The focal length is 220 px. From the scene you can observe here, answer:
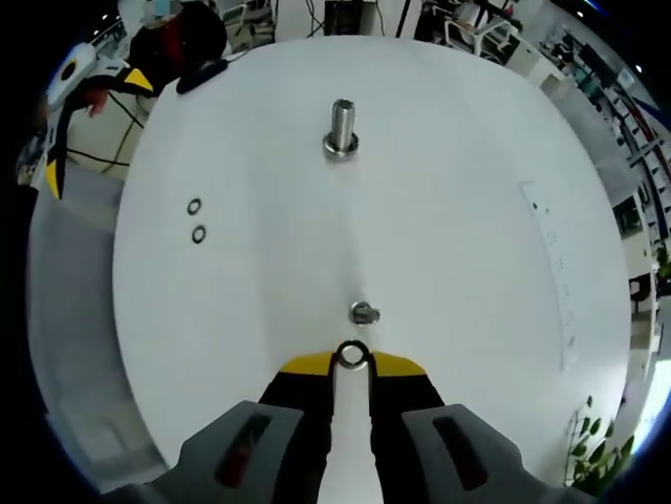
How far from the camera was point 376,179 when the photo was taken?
21.4cm

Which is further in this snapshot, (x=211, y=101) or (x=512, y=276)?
(x=211, y=101)

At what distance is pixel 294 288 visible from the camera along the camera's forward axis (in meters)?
0.184

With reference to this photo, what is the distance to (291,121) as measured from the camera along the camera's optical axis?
0.751 ft

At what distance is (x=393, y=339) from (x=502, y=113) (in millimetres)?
448

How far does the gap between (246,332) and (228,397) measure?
0.071 m

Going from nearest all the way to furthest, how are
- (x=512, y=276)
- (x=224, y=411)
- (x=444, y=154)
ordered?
(x=224, y=411) < (x=512, y=276) < (x=444, y=154)

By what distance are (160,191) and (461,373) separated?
39.4 centimetres

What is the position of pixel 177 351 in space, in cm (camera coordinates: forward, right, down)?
(16.1, -16.4, 9.3)

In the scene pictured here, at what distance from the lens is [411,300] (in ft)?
0.615

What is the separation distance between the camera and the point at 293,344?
0.568 feet

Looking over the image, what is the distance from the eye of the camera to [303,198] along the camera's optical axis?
0.670 ft

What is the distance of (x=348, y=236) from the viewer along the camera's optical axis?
198 mm

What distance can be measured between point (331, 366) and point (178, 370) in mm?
187

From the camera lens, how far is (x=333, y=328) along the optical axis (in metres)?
0.179

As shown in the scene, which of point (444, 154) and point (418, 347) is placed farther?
point (444, 154)

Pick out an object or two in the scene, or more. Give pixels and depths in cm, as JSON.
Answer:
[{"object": "small bolt", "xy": [364, 312], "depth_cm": 18.1}, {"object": "small held washer", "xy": [352, 356], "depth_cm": 12.3}, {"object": "white worktop", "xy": [450, 189], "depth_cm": 21.8}]

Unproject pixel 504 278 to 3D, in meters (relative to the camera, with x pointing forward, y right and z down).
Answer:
(0.198, 0.178, 0.024)
